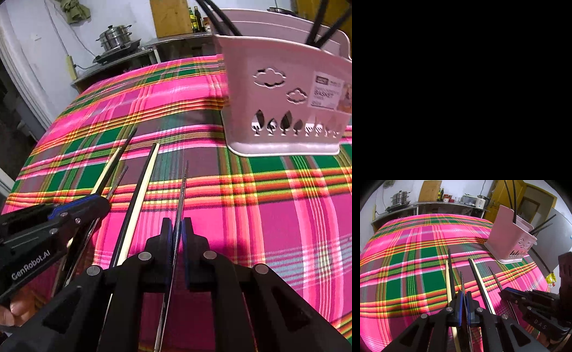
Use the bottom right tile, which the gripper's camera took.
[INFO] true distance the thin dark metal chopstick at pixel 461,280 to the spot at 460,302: 5.6 cm
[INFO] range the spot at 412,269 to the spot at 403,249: 7.6 cm
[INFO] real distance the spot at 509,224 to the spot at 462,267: 15.1 cm
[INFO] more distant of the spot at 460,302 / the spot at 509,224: the spot at 509,224
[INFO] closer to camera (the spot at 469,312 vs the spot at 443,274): the spot at 469,312
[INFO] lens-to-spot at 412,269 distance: 13.0 cm
